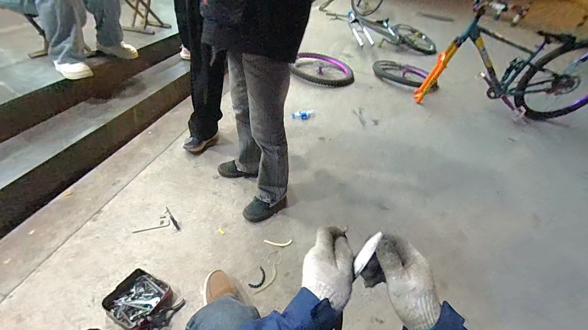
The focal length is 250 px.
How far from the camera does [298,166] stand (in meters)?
1.47

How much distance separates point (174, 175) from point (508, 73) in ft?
8.26

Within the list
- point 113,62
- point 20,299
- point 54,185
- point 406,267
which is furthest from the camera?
point 113,62

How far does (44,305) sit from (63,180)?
59.3cm

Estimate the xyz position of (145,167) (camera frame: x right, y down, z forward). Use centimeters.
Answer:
(-76.4, 1.4, 130.3)

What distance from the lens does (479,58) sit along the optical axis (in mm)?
1929

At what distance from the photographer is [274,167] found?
1.03m

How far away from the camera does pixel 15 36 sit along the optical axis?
159.7cm

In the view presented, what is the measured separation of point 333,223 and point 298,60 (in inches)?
68.42

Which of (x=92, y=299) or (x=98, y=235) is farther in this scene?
(x=98, y=235)

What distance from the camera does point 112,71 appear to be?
1473mm

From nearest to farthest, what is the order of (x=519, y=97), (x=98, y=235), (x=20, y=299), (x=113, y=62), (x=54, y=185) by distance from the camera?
1. (x=20, y=299)
2. (x=98, y=235)
3. (x=54, y=185)
4. (x=113, y=62)
5. (x=519, y=97)

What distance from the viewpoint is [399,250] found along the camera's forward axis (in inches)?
15.35

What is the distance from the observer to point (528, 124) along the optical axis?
1827mm

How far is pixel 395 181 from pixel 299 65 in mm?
1510

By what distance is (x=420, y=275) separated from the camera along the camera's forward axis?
370mm

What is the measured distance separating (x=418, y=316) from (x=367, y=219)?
2.738 feet

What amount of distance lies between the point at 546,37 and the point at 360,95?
1.27 metres

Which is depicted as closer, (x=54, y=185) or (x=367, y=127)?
(x=54, y=185)

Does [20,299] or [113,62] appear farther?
[113,62]

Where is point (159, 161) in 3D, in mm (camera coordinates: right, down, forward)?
(-722, -20, 1352)

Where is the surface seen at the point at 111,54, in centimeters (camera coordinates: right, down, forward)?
(-115.8, -70.5, 160.7)

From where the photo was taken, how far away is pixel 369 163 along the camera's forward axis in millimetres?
1472
